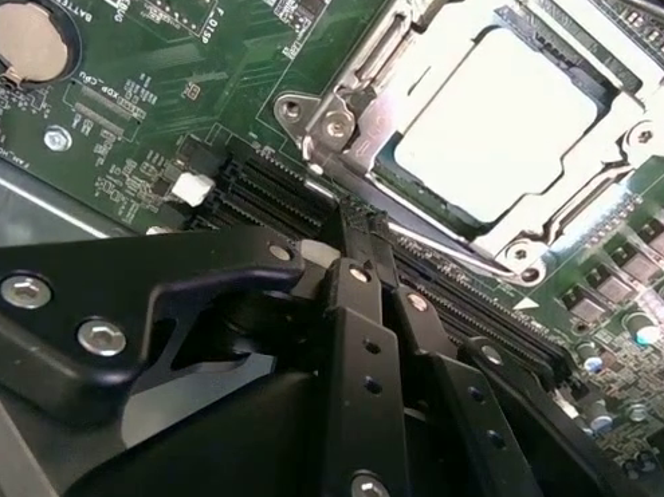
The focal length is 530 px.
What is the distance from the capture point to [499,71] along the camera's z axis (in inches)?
5.38

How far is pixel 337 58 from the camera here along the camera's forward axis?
143 millimetres

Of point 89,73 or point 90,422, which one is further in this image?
point 89,73

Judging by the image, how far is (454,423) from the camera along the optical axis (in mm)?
85

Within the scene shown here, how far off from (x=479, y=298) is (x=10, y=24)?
158 millimetres

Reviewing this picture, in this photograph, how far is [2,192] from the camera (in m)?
0.153

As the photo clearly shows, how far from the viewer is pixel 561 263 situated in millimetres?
174

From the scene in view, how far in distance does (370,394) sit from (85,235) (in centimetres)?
11.9

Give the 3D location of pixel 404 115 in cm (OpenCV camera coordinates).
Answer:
(1.9, -3.5, 14.4)

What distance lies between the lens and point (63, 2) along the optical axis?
136 mm

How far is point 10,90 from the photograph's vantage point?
0.146 metres

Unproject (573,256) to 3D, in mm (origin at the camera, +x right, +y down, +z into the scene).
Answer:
(78, 3, 173)

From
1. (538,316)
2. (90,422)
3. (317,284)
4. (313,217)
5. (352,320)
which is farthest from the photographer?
(538,316)

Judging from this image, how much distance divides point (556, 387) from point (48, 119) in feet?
0.612

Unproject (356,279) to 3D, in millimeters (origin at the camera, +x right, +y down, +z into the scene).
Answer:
(5, 7, 118)

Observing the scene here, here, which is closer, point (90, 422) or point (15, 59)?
point (90, 422)

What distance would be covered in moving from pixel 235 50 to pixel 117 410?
10.4 centimetres

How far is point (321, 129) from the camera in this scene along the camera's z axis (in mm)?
148

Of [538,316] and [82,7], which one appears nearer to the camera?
[82,7]

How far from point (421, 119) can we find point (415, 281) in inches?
2.22

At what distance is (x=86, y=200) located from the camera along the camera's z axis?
16.5 centimetres

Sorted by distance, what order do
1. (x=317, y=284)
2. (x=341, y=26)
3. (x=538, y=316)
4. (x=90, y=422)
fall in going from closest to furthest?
(x=90, y=422), (x=317, y=284), (x=341, y=26), (x=538, y=316)

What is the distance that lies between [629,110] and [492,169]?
37 millimetres
